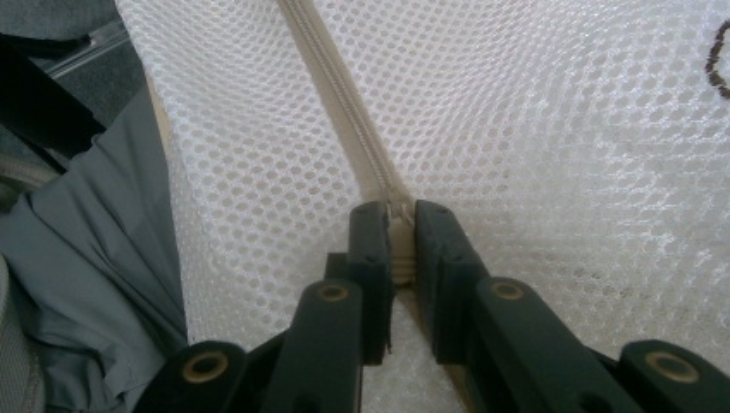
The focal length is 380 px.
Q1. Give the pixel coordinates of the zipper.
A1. [345, 104]

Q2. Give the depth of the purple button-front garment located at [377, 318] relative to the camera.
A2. I don't see a purple button-front garment.

